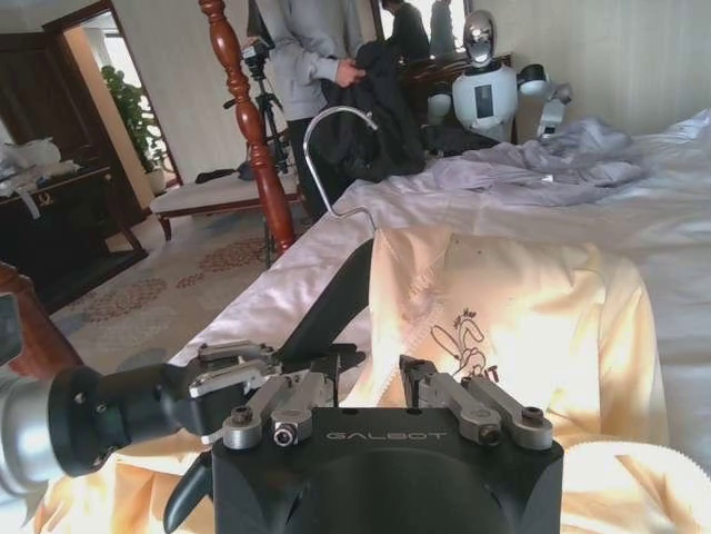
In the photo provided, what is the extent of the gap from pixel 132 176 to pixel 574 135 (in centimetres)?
499.5

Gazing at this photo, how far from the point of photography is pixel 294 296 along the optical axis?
0.892m

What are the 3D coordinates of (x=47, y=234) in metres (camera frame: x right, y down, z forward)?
(-2.293, -0.270, 3.260)

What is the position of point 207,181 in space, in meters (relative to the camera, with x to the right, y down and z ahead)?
(-1.355, -0.833, 4.111)

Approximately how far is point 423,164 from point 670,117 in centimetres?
248.5

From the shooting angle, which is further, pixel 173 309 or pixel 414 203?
pixel 173 309

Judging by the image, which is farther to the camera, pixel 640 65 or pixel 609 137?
pixel 640 65

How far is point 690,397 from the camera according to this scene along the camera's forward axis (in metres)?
0.466

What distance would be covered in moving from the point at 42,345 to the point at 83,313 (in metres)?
2.454

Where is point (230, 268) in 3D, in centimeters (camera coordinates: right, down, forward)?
(-81.4, -0.9, 295.7)

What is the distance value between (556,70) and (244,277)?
8.573ft

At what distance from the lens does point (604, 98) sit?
120.50 inches

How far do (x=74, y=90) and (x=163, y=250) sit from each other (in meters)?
2.165

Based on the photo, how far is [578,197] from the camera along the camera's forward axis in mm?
1024

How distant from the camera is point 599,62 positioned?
297.4cm

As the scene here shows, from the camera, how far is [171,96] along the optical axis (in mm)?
4113

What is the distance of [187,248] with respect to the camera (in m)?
3.636

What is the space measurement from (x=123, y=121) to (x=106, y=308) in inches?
137.96

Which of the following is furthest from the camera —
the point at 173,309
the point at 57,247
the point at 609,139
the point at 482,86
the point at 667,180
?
the point at 57,247

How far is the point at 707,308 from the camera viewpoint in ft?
1.903

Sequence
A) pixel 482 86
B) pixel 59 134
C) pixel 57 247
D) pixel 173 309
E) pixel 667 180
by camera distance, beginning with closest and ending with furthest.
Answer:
pixel 667 180, pixel 482 86, pixel 173 309, pixel 57 247, pixel 59 134

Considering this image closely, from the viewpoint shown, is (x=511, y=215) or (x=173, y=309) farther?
(x=173, y=309)

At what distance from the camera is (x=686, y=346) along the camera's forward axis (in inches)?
20.98
